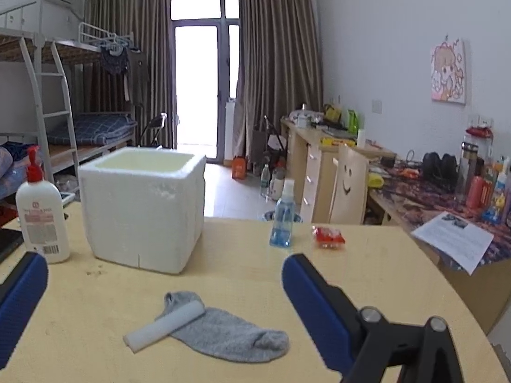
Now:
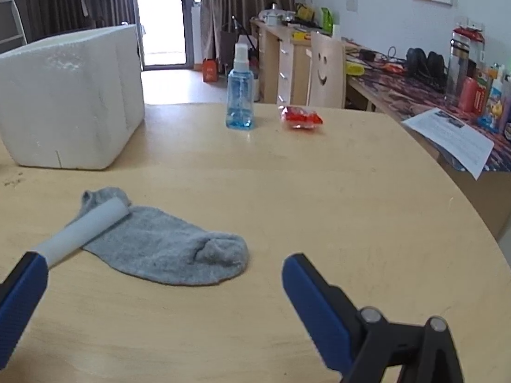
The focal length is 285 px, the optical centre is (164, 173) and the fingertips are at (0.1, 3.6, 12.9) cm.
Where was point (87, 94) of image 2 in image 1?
[176, 216]
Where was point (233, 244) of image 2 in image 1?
[281, 336]
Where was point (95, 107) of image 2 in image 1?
[179, 228]
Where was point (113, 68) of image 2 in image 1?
[193, 191]
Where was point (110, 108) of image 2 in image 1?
[188, 227]
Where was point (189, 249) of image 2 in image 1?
[250, 339]
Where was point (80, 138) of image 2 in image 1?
[162, 249]
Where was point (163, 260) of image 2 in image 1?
[233, 346]
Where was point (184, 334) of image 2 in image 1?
out of view
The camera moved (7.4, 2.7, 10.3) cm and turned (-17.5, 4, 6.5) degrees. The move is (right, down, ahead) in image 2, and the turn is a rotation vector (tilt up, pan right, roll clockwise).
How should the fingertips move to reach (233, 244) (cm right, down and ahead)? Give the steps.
Same point in image 1: (281, 336)
Lens distortion: too large to triangulate
Depth ≈ 21.1 cm
Right of the camera ≈ 5.4 cm
Down from the camera ≈ 5.5 cm
From the fingertips = (right, down, depth) − fingertips = (5.4, 5.5, 21.1) − (0.1, 3.6, 12.9) = (5.3, 1.9, 8.2) cm
Between the fingers? no
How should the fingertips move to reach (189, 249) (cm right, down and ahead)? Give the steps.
Same point in image 1: (250, 339)
Lens distortion: too large to triangulate
Depth ≈ 21.8 cm
Right of the camera ≈ 1.9 cm
Down from the camera ≈ 6.0 cm
From the fingertips = (right, down, depth) − fingertips = (1.9, 6.0, 21.8) − (0.1, 3.6, 12.9) = (1.8, 2.4, 8.9) cm
Between the fingers? no
